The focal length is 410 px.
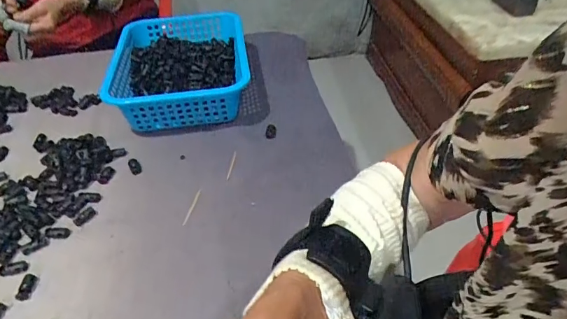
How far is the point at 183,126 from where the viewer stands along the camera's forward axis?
0.65 meters

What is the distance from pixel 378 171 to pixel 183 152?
36.6 centimetres

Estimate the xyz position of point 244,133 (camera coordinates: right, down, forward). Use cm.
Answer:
(-6.0, -4.0, 63.9)

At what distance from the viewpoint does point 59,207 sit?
0.53m

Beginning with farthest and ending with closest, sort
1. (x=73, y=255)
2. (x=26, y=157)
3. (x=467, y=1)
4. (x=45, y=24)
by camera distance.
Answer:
(x=467, y=1), (x=45, y=24), (x=26, y=157), (x=73, y=255)

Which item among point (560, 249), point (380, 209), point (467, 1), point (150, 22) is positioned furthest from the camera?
point (467, 1)

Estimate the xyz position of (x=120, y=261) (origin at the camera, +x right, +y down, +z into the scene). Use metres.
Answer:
(-0.187, 0.118, 0.473)

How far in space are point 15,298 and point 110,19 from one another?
2.539 ft

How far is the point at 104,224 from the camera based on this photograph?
51.4cm

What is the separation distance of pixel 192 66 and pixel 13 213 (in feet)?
1.14

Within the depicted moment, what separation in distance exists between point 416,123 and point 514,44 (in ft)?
1.73

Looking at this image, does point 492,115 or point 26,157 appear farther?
point 26,157

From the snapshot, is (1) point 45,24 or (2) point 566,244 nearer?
(2) point 566,244

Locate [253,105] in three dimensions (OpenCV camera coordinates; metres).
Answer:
(-0.051, -0.091, 0.704)

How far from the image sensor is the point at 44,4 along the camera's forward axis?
2.742 ft

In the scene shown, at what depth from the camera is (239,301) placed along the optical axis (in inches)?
17.15

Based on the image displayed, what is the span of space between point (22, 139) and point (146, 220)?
0.977 ft

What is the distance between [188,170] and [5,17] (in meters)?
0.56

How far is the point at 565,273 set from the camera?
0.811ft

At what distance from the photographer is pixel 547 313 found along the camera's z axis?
0.884ft

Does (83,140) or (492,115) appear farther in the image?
(83,140)

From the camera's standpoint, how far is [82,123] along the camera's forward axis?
69.4 centimetres

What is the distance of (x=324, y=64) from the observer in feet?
6.73
